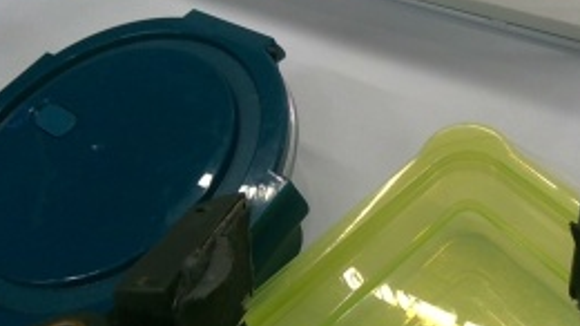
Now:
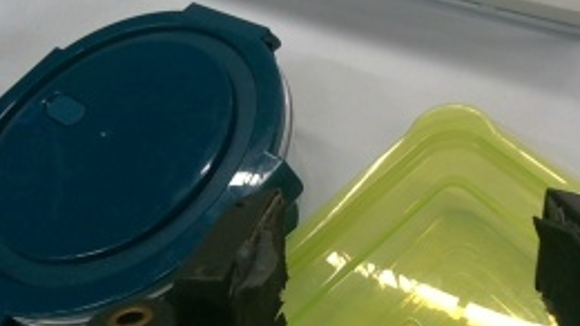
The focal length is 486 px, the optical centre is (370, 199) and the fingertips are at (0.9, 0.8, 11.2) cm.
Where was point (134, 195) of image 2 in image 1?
[127, 214]
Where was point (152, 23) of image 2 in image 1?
[150, 30]
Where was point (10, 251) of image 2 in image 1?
out of view
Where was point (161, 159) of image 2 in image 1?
[157, 176]
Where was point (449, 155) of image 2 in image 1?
[463, 177]
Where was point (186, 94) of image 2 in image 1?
[184, 106]
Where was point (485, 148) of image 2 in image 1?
[501, 170]
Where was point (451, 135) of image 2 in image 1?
[466, 155]
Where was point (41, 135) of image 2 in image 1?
[27, 146]
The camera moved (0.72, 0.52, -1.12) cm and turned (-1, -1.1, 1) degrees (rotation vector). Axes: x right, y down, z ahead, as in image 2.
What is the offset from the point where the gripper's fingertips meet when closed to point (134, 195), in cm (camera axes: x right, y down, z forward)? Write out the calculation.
Same point in image 1: (127, 214)
Lens distortion: small
With the camera's turn undone = (127, 214) rotated by (1, 1.1, -1) degrees = (139, 210)
Shift in y = 210 - 195 = 15 px
Pixels from centre = 210 - 199 = 11 px
Depth = (focal length × move down - pixels from centre × move ahead) / shift = (486 × 0.52 - 11 × (-1.12)) / 15 = (252.72 - (-12.32)) / 15 = 265.04 / 15 = 17.7 cm
Right of the camera = (x - centre x) × depth / focal length = (134 - 370) × 17.7 / 486 = -8.6 cm
Down from the camera = (y - centre y) × depth / focal length = (195 - 199) × 17.7 / 486 = -0.1 cm
Offset = (right, down, depth) - fingertips = (-8.6, -0.1, 17.7) - (0.9, 0.8, 11.2) = (-9.5, -0.9, 6.5) cm
Between the fingers? no
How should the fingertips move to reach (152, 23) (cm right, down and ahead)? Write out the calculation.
Same point in image 1: (150, 30)
Lens distortion: small
With the camera's turn undone = (150, 30) rotated by (1, 1.1, -1) degrees = (157, 26)
Shift in x = 157 - 152 = 5 px, too small to triangulate
Estimated depth ≈ 22.4 cm
Right of the camera = (x - centre x) × depth / focal length = (152 - 370) × 22.4 / 486 = -10.0 cm
Down from the camera = (y - centre y) × depth / focal length = (23 - 199) × 22.4 / 486 = -8.1 cm
Offset = (right, down, depth) - fingertips = (-10.0, -8.1, 22.4) - (0.9, 0.8, 11.2) = (-10.9, -8.9, 11.2) cm
Between the fingers? no
